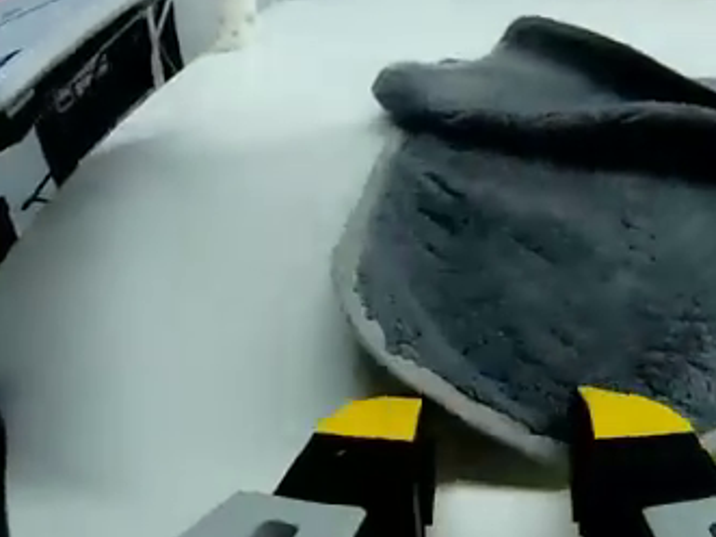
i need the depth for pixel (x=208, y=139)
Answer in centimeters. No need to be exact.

Approx. 34 centimeters

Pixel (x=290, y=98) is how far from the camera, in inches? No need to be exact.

Approx. 15 inches

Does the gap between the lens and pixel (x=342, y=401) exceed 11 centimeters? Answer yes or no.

Yes

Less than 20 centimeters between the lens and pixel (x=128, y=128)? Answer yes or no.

No

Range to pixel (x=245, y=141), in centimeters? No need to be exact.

Approx. 32 centimeters

